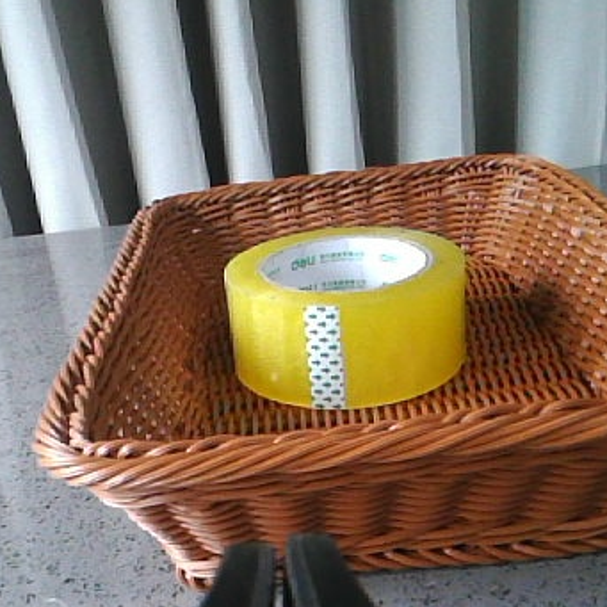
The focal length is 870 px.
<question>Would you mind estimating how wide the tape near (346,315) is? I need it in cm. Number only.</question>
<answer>10.6</answer>
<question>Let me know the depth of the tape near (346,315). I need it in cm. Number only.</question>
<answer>36.2</answer>
